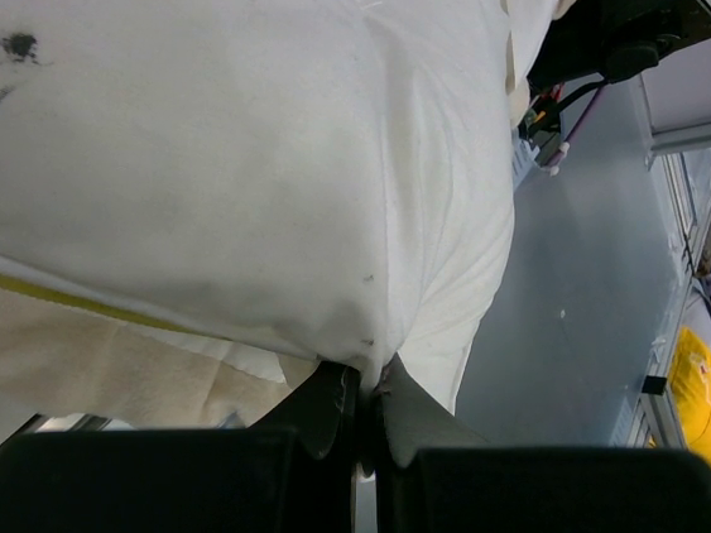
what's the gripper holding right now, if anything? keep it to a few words a piece of white fabric
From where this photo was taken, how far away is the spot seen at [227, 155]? 0.110 m.
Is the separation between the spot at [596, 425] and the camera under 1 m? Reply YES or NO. YES.
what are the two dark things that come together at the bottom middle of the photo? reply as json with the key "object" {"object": "gripper fingers"}
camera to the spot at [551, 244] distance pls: 0.470 m.
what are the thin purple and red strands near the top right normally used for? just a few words carrying power or signals
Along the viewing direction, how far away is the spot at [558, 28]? 0.376 m.
